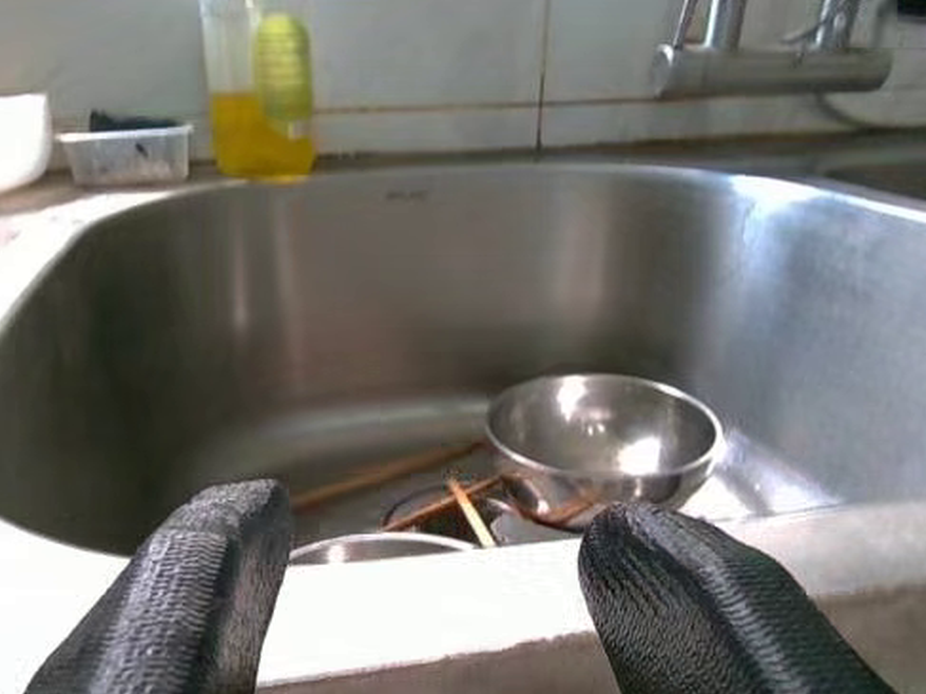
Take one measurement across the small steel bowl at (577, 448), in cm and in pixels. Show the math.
Physical size ~ 14.6 cm
Edges: (497, 468), (713, 415)
Size in the image = sqrt((713 - 497)**2 + (468 - 415)**2) = 222 px
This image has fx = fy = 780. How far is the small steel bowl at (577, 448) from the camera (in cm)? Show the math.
Depth = focal length * physical size / size in the image = 780 * 14.6 / 222 = 51.3 cm
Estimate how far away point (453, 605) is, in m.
0.126
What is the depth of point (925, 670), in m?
0.112
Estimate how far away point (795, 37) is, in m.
0.511
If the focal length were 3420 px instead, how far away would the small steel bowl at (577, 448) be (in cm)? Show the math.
Depth = focal length * physical size / size in the image = 3420 * 14.6 / 222 = 224.9 cm
